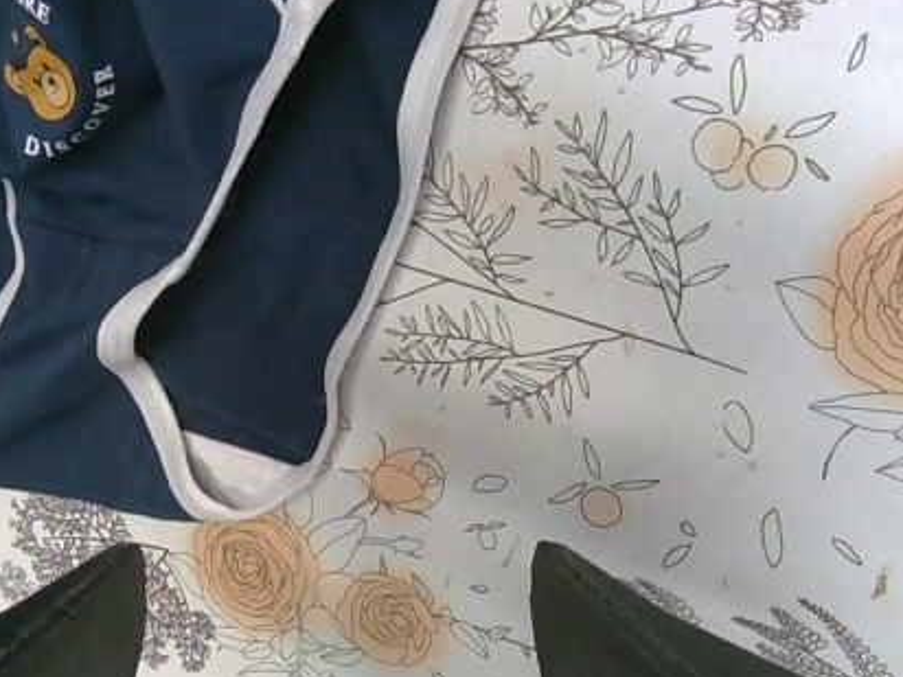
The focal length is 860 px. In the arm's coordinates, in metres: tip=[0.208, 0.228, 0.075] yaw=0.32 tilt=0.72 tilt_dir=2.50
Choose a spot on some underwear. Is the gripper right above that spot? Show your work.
Underwear: at (82, 226)
Spot straight below the gripper: (459, 467)
Gap right in the image ≈ -0.101 m
Gap up in the image ≈ 0.054 m
Image right, in the arm's axes = (cos(yaw), sin(yaw)) = (cos(0.32), sin(0.32)) = (0.949, 0.315)
Image up, in the arm's axes = (-sin(yaw), cos(yaw)) = (-0.315, 0.949)
Move = gap right * image right + gap up * image up = -0.101 * (0.949, 0.315) + 0.054 * (-0.315, 0.949) = (-0.113, 0.019) m
New position = tip + move = (0.208, 0.228) + (-0.113, 0.019) = (0.095, 0.247) m
Distance to move = sqrt((-0.113)^2 + 0.019^2) = 0.115 m
Lined up (within 0.02 m)? 0.115 >= 0.02, so no
